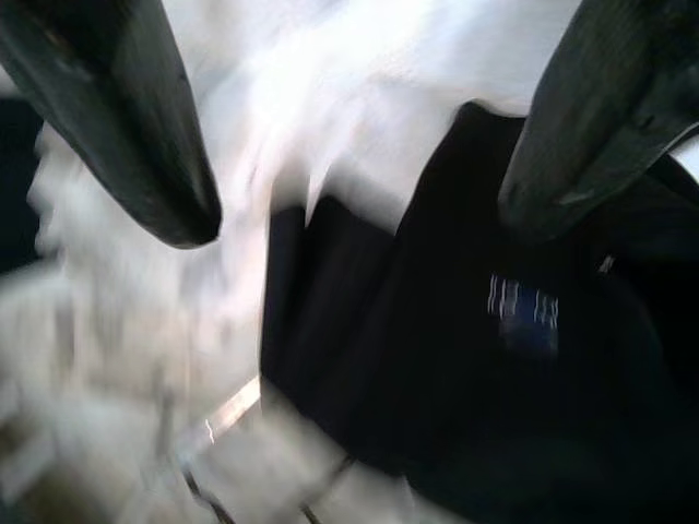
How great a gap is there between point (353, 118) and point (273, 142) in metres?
0.16

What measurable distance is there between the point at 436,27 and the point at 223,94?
1.345 feet

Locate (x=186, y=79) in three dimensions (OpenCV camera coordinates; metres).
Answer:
(-0.033, -0.038, 0.084)

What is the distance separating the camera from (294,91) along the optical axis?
0.80m

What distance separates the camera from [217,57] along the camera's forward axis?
803mm

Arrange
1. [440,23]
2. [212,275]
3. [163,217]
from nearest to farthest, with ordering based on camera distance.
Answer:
1. [163,217]
2. [440,23]
3. [212,275]

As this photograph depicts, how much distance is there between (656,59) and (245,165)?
2.825 ft

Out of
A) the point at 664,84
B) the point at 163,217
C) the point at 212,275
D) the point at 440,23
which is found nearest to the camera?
the point at 664,84

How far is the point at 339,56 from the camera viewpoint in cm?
75.8

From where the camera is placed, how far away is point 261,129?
0.83 meters

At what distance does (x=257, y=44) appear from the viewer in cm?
78.2

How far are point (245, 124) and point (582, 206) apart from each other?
840 millimetres

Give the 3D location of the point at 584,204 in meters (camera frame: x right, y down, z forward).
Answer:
(0.042, -0.012, 0.079)

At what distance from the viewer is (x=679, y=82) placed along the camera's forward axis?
0.202ft

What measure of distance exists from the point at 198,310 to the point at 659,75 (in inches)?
41.22

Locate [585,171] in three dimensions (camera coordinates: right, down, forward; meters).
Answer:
(0.039, -0.016, 0.072)

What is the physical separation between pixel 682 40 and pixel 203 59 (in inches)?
35.12

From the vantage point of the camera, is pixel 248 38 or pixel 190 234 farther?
pixel 248 38

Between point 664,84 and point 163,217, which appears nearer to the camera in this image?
point 664,84

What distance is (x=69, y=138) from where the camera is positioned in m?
0.07

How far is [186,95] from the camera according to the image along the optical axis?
7.8 centimetres

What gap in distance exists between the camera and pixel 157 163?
6.9 cm
